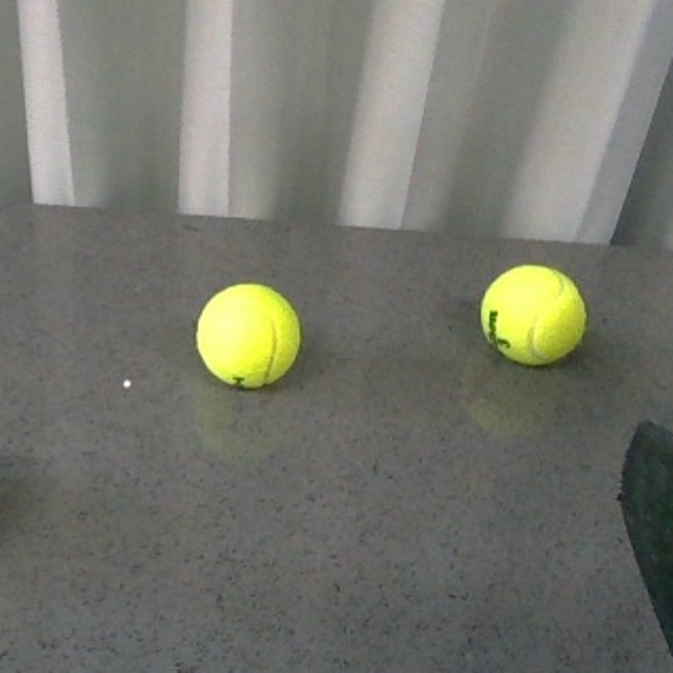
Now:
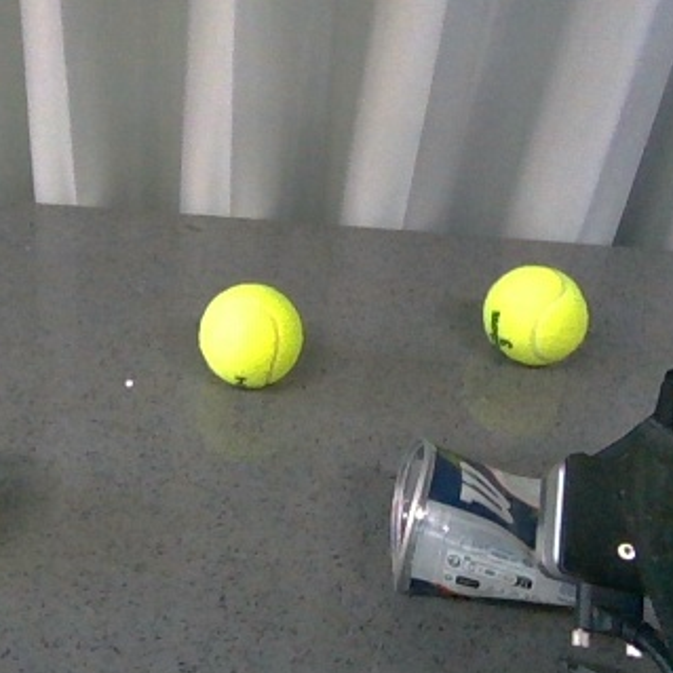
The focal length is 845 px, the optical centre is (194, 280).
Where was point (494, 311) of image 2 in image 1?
[492, 310]
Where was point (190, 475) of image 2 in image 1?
[188, 476]
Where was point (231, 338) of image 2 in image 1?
[228, 338]
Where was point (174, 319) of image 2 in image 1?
[172, 319]
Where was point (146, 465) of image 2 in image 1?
[144, 465]
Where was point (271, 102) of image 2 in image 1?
[268, 102]
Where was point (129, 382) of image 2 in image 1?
[127, 383]
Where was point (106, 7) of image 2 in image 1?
[103, 7]
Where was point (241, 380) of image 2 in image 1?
[239, 381]
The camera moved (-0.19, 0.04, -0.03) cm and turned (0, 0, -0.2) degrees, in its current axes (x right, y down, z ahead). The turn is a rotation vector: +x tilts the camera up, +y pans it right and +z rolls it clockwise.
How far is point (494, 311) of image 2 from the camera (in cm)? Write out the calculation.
Match in image 1: (492, 310)
Lens distortion: small
Without the rotation = (492, 310) rotated by (0, 0, 0.2) degrees = (492, 311)
Parallax in x = 492 - 494 = -2 px, too small to triangulate
Depth ≈ 59.2 cm
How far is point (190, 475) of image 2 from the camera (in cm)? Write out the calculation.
Match in image 1: (188, 476)
Lens distortion: small
Without the rotation = (188, 476) rotated by (0, 0, 0.2) degrees = (187, 476)
Parallax in x = 187 - 190 = -3 px, too small to triangulate
Depth ≈ 48.9 cm
